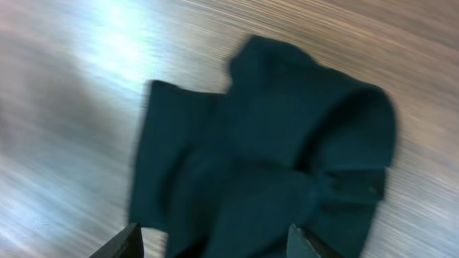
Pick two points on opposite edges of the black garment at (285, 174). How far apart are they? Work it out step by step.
True span ~ 24.2 cm
Edges: (139, 144), (382, 195)
Apparent span = sqrt((382 - 139)**2 + (195 - 144)**2) = 248 px
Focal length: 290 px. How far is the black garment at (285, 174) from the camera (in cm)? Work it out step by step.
Depth = focal length * true span / apparent span = 290 * 24.2 / 248 = 28.3 cm
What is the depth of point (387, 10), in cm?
27.6
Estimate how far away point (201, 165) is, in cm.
29.1
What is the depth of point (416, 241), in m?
0.269
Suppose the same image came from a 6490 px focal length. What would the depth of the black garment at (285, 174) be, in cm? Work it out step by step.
Depth = focal length * true span / apparent span = 6490 * 24.2 / 248 = 633.3 cm
